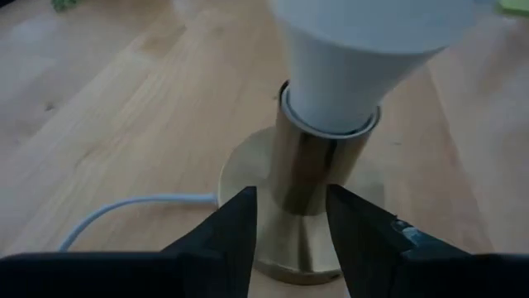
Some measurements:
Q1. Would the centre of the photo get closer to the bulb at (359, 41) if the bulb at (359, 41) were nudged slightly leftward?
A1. yes

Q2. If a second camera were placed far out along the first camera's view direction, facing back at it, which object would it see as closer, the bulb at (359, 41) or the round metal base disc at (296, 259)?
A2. the round metal base disc

